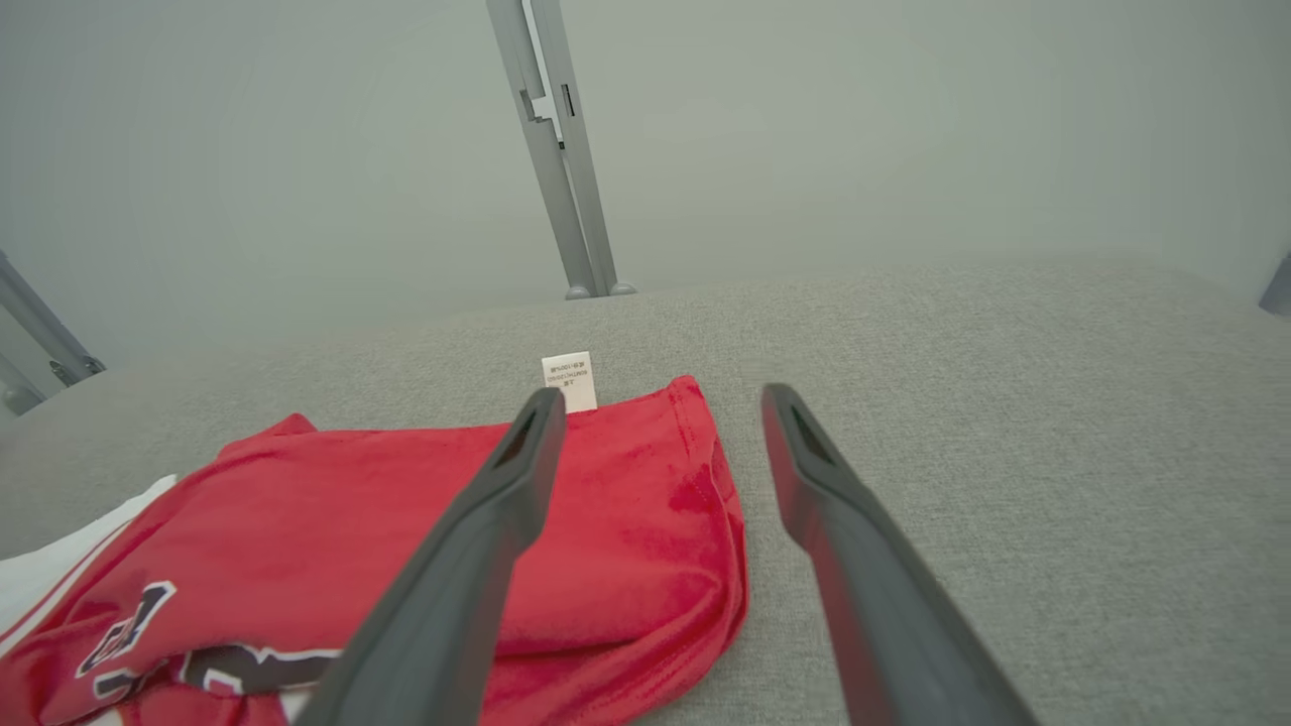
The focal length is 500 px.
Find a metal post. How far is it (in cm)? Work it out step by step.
Position in the image: (559, 184)
Edge pixels: (529, 154), (587, 139)
Apparent span = √((587 − 529)² + (154 − 139)²) = 60 px
Physical span ≈ 7.9 cm
Depth = focal length × physical span / apparent span = 500 × 7.9 / 60 = 65.8 cm
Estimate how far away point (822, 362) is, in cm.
29.5
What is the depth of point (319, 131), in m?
0.643
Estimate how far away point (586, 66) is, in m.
0.570
